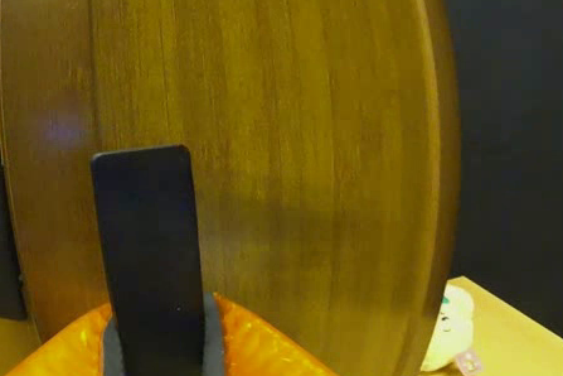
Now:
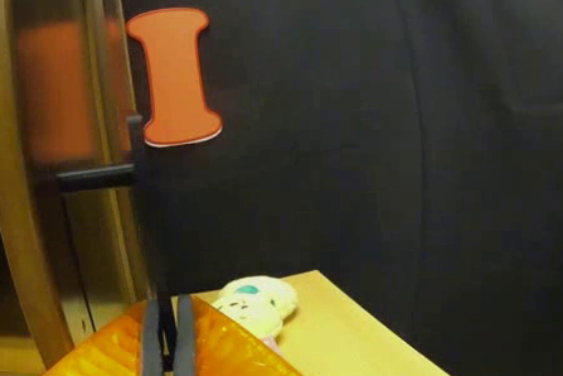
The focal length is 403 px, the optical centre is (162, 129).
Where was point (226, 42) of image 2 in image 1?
hidden
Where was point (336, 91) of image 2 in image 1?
[509, 91]
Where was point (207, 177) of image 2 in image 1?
hidden
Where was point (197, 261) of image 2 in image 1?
hidden
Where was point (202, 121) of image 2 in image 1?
hidden
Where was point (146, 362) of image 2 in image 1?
on the gripper
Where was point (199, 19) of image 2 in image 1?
out of view
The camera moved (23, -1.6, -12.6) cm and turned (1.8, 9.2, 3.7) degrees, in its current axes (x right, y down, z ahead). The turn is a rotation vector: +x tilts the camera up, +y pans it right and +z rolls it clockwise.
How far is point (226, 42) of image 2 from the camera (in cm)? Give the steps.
In image 1: hidden, so can't triangulate
Depth by eye: about 89.5 cm
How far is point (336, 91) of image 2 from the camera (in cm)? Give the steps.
In image 1: (509, 91)
Lens distortion: too large to triangulate
Depth by eye: about 87.3 cm
